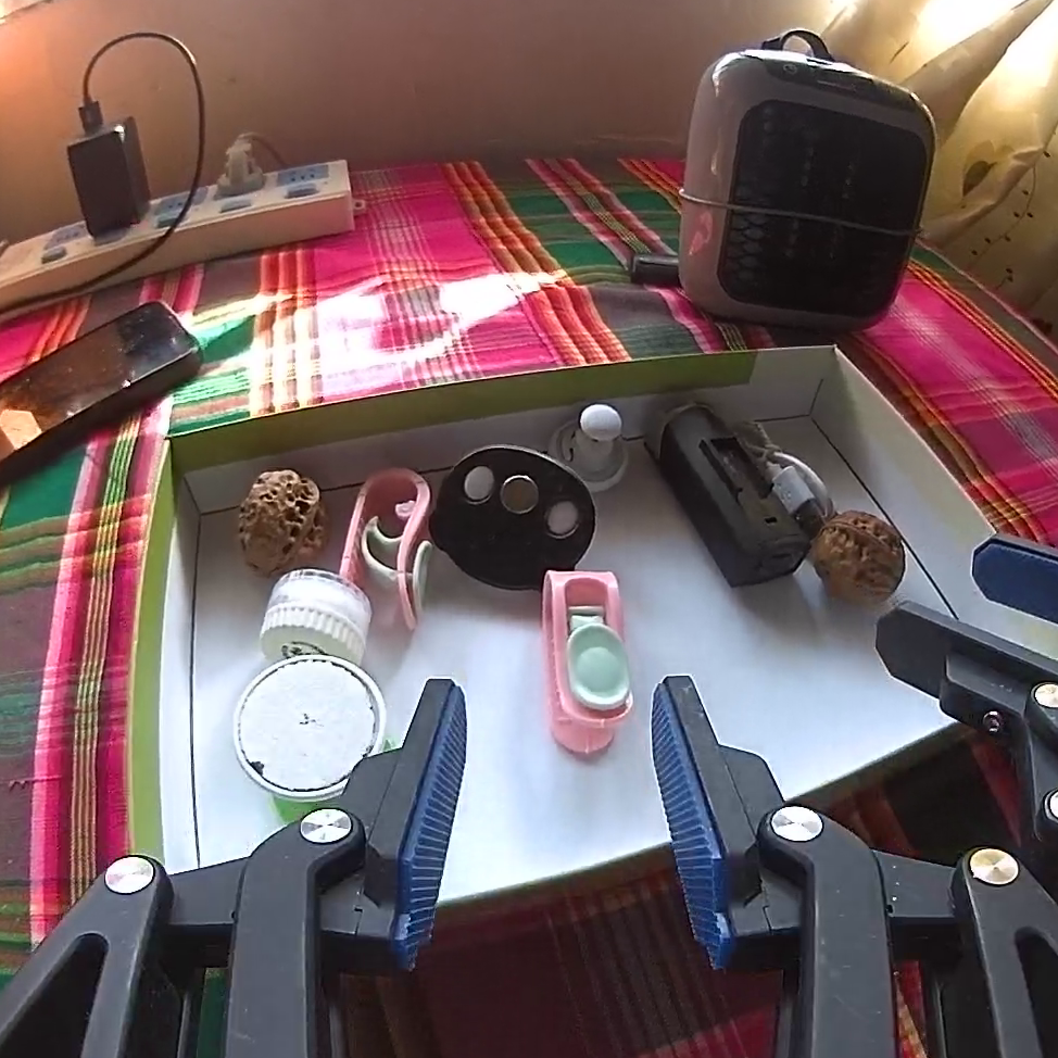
So that the arms' paths don't cross, which object should the left-hand arm in the image handle, the phone or the pink clip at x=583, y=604? Answer: The phone.
If you stuck a marker halfway between the pink clip and the phone, which side of the marker would the pink clip be on, left or right? Answer: Right.
